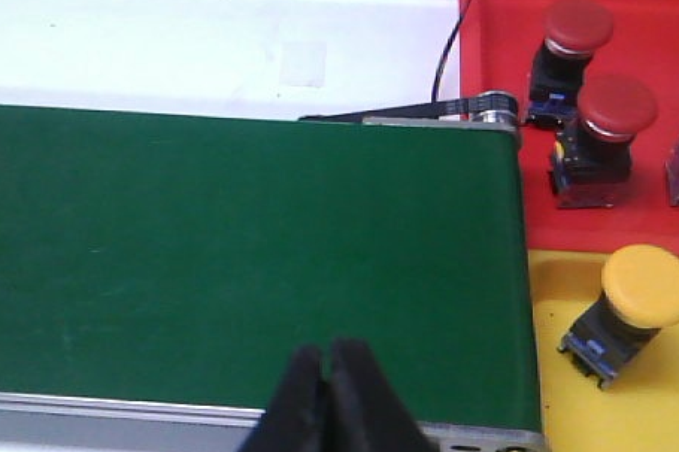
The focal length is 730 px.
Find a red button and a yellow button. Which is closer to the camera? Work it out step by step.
Red button: pixel (576, 23), depth ≈ 39.5 cm
Yellow button: pixel (646, 284), depth ≈ 30.9 cm
Comparison: 30.9 < 39.5
Closer to the camera: yellow button
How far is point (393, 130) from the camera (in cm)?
36.5
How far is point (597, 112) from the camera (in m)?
0.361
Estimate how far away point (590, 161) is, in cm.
38.8
